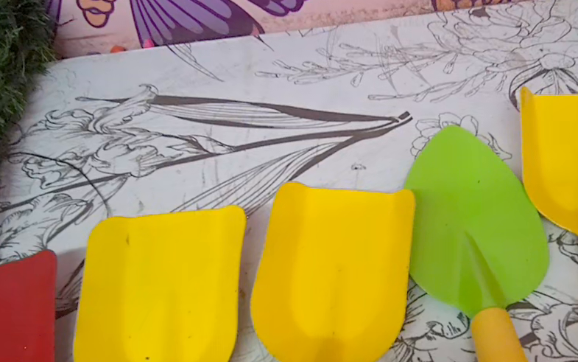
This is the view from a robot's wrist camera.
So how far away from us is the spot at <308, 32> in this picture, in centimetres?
40.2 centimetres

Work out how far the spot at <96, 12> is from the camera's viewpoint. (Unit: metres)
0.441 metres

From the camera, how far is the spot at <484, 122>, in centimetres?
29.9 centimetres

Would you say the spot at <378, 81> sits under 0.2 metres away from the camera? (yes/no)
no

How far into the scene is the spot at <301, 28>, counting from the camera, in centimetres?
44.3 centimetres

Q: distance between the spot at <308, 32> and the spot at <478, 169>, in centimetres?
19.6 centimetres

